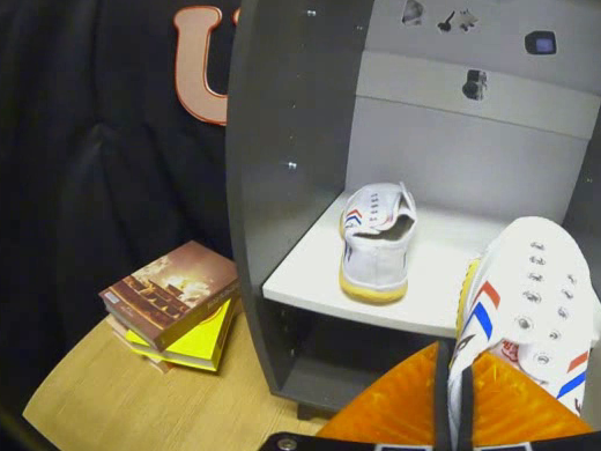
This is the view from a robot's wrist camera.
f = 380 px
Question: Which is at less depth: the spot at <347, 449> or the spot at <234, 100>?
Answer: Of the spot at <347, 449> and the spot at <234, 100>, nearest the camera position is the spot at <347, 449>.

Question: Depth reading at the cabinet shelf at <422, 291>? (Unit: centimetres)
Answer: From the lens, the cabinet shelf at <422, 291> is about 36 cm away.

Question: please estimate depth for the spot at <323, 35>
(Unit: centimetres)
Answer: From the lens, the spot at <323, 35> is about 34 cm away.

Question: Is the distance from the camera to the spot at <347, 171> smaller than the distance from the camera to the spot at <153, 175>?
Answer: Yep

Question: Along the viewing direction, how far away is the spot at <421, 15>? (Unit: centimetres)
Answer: The range from the camera to the spot at <421, 15> is 43 cm.

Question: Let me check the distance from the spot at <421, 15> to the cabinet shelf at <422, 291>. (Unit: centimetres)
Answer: The spot at <421, 15> and the cabinet shelf at <422, 291> are 42 cm apart.

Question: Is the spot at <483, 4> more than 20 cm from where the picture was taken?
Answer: Yep

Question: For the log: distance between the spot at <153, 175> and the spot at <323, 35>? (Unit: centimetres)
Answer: The spot at <153, 175> and the spot at <323, 35> are 66 cm apart.

